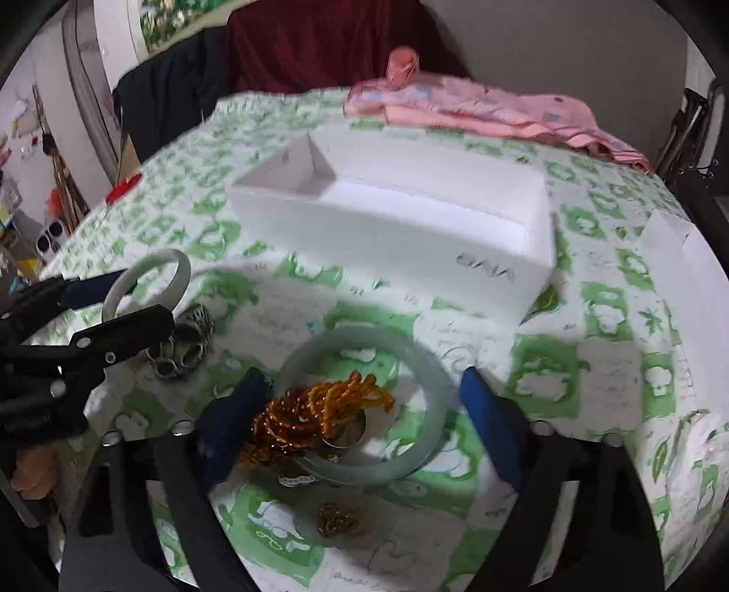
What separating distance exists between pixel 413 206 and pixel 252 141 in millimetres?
280

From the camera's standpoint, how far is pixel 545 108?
15.74 inches

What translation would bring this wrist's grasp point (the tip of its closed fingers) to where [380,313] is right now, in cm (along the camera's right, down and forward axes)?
(0.8, -2.9, 1.2)

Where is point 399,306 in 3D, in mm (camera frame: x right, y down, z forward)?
(19, 4, 143)

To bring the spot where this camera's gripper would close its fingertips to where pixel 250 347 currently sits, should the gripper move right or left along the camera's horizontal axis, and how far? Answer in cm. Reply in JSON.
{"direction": "left", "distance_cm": 5.9}

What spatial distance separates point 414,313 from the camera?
139 mm

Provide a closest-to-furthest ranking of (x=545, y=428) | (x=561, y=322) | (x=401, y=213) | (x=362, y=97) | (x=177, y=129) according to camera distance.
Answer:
(x=545, y=428) → (x=561, y=322) → (x=401, y=213) → (x=362, y=97) → (x=177, y=129)

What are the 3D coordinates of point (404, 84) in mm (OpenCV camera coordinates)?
(78, -394, 402)

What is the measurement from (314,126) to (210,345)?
321 millimetres

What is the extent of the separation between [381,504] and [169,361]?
0.127 m

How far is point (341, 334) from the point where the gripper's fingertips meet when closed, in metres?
0.023

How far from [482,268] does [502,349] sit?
0.135 ft

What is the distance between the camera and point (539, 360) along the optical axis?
114 mm

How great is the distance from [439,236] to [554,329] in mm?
83

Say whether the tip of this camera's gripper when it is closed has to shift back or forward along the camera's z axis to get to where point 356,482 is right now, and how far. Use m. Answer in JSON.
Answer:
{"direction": "back", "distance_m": 0.041}

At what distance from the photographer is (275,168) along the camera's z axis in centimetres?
18.9

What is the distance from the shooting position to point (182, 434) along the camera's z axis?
63 millimetres

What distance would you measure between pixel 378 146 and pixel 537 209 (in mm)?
116

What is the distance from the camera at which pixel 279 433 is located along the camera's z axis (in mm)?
91

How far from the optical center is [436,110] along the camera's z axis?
0.936 feet

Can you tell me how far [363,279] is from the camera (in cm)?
15.5

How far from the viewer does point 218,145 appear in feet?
1.141

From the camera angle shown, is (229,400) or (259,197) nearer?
(229,400)

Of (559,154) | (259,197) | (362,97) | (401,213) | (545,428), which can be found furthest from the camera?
(362,97)

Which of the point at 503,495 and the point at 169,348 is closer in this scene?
the point at 503,495

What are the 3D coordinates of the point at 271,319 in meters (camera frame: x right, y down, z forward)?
(-0.049, 0.011, 0.144)

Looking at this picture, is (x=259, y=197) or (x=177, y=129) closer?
(x=259, y=197)
